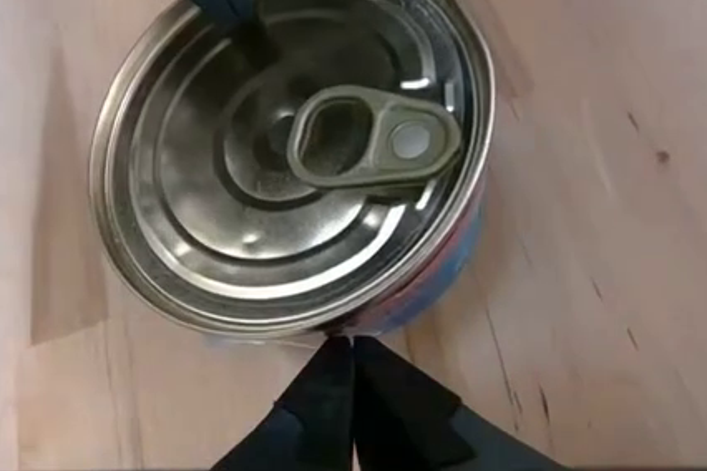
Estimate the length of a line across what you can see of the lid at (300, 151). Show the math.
True size ≈ 8.2 cm
Edges: (93, 151), (483, 151)
Size in the image = 483 − 93 = 390 px
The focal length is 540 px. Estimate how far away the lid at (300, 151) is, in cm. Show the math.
Depth = focal length × true size / size in the image = 540 × 8.2 / 390 = 11.4 cm
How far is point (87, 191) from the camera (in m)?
0.180
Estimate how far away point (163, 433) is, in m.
0.146
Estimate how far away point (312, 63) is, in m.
0.115
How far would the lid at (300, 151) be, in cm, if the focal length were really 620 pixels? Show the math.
Depth = focal length × true size / size in the image = 620 × 8.2 / 390 = 13.0 cm
